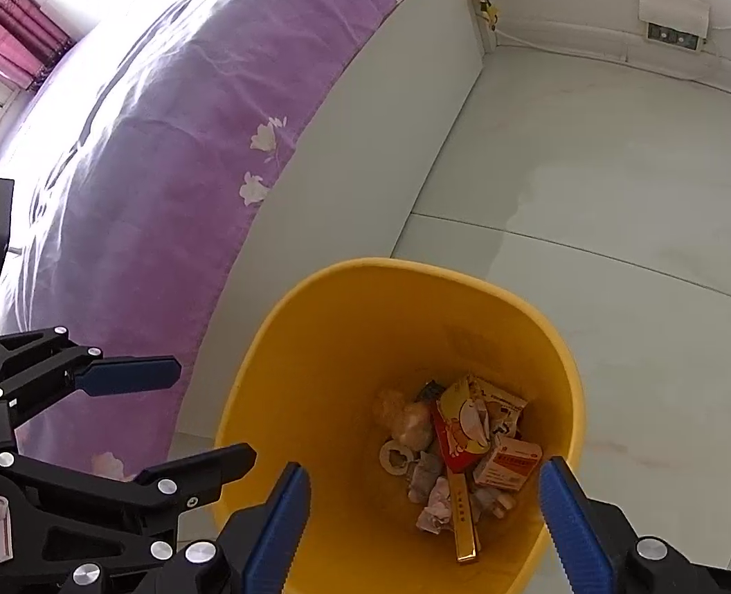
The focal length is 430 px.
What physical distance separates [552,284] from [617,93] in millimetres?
473

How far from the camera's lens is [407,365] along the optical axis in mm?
402

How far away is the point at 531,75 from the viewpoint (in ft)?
2.555

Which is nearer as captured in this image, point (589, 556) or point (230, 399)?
point (589, 556)

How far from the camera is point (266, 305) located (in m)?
0.487

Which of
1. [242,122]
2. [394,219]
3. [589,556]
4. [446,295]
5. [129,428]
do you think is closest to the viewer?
[589,556]

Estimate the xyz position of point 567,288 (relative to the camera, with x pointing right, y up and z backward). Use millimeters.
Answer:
(293, 19, -575)

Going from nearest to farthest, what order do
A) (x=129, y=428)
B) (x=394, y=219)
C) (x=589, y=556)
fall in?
(x=589, y=556) → (x=129, y=428) → (x=394, y=219)

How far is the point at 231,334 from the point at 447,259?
370mm

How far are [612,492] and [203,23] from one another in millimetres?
692

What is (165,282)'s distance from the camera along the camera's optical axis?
30.4cm

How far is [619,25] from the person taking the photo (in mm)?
639

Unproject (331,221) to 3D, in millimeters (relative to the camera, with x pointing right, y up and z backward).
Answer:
(-46, 99, -552)

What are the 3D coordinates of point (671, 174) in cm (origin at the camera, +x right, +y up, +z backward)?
(51.0, 23.4, -57.5)

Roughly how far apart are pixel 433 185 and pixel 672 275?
432mm

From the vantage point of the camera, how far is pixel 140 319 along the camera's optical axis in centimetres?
29.1

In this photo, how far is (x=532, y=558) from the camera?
0.161 metres

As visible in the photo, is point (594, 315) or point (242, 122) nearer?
point (242, 122)

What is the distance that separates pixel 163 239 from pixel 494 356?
0.273 m

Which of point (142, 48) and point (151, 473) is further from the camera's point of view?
point (142, 48)

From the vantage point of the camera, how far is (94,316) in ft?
0.878

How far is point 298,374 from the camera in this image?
31.0 centimetres

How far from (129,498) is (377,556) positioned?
256mm
